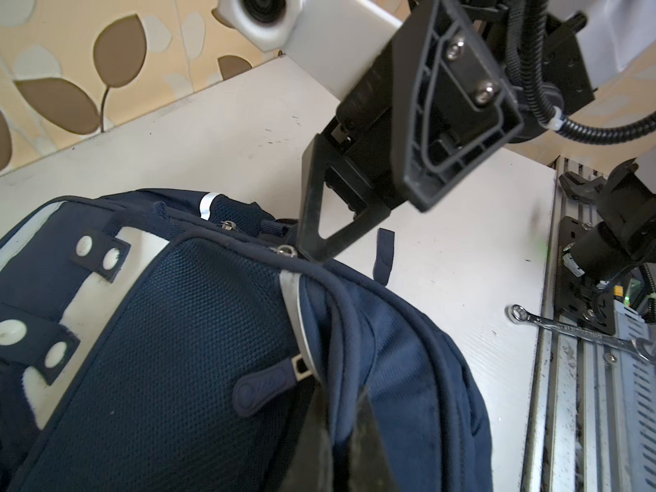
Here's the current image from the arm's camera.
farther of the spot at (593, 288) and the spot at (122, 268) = The spot at (593, 288)
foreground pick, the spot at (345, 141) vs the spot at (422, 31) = The spot at (422, 31)
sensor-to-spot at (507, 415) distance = 272 mm
